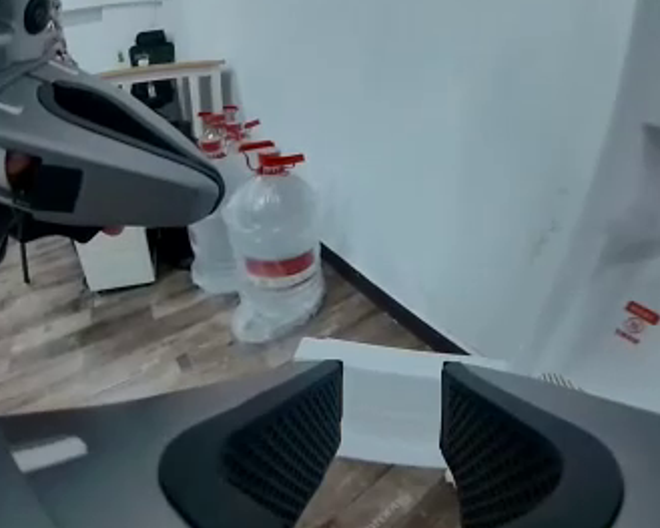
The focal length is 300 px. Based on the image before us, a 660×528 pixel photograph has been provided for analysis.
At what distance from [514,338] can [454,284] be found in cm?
18.9

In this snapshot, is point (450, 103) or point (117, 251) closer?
point (450, 103)

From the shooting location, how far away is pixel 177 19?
2340 millimetres

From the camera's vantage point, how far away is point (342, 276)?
112.1cm

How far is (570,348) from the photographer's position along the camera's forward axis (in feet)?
0.84

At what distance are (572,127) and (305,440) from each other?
0.53 m

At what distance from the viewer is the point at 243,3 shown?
3.684 feet

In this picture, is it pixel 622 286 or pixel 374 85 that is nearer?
pixel 622 286

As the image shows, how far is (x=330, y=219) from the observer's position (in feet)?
3.51

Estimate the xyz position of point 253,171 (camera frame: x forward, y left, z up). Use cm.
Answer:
(79.1, 20.8, 24.0)

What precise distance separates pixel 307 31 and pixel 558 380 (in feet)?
3.54

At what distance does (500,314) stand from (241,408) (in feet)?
2.16

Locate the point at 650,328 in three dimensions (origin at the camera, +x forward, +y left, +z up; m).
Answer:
(0.183, -0.284, -0.073)

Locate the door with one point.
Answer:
[376, 394]

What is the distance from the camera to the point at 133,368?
814mm

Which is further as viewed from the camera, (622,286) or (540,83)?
(540,83)

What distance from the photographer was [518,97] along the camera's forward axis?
399 millimetres

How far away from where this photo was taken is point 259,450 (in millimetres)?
79
